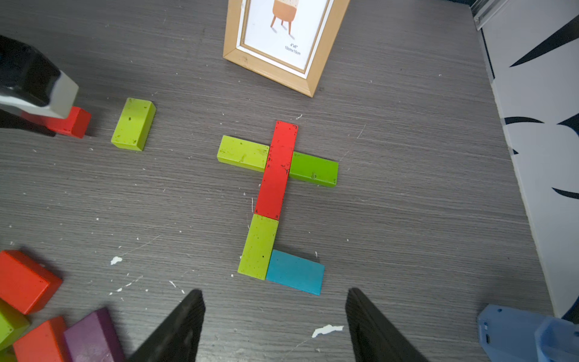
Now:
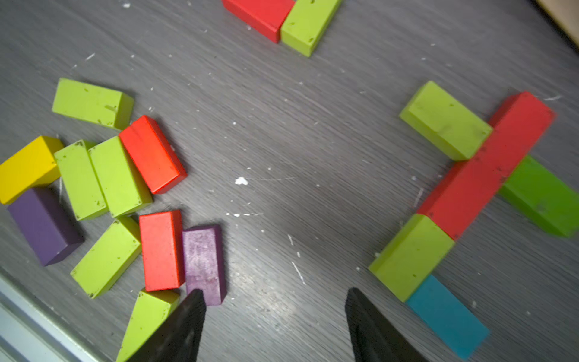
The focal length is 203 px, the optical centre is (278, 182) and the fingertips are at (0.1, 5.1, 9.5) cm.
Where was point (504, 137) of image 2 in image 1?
[277, 148]
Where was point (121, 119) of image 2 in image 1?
out of view
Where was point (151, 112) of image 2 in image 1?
[13, 245]
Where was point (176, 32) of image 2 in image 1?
[27, 174]
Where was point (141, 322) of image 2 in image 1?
out of view
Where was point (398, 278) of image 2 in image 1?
[254, 265]
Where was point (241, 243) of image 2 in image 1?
[131, 311]
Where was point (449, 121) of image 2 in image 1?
[243, 152]
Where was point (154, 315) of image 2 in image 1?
out of view
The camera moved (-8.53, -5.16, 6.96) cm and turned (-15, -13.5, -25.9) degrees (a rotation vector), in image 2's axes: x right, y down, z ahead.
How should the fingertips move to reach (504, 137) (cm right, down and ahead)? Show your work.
Same point in image 1: (277, 148)
Lens distortion: small
Corrected for the turn = (277, 148) rotated by (15, 13.5, 25.9) degrees = (356, 104)
Disparity in x = 356 - 504 = -148 px
Pixels from centre = 356 - 278 = 78 px
Depth = (focal length · move right - pixels from centre · move ahead) / disparity = (203 · (-8.53) - 78 · 6.96) / (-148) = (-1731.59 - 542.88) / (-148) = -2274.47 / (-148) = 15.4 cm
Right of the camera ≈ 17.2 cm
Down from the camera ≈ -3.2 cm
Offset = (right, down, depth) - fingertips = (17.2, -3.2, 15.4) - (0.1, 5.1, 9.5) = (17.1, -8.3, 5.9) cm
Is that point where the fingertips would close? no
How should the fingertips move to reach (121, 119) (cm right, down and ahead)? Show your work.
Same point in image 1: out of view, so can't triangulate
Estimated depth ≈ 17.8 cm
Right of the camera ≈ -13.8 cm
Down from the camera ≈ -5.2 cm
Offset = (right, down, depth) - fingertips = (-13.8, -5.2, 17.8) - (0.1, 5.1, 9.5) = (-13.9, -10.3, 8.3) cm
Is that point where the fingertips would close? no
